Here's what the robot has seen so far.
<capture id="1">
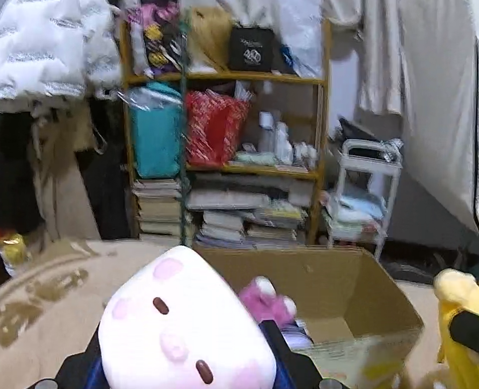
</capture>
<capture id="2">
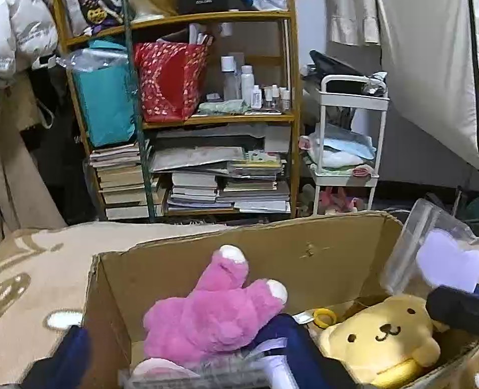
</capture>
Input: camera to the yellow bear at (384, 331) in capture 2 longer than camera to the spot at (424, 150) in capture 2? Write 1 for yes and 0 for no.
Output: 0
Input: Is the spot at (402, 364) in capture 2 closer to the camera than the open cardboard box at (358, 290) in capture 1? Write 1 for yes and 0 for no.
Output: 1
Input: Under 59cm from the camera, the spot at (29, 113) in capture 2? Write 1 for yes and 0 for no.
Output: 0
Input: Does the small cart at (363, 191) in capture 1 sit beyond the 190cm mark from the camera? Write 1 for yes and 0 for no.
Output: 0
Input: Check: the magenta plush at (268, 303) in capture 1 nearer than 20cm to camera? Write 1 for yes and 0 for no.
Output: 0
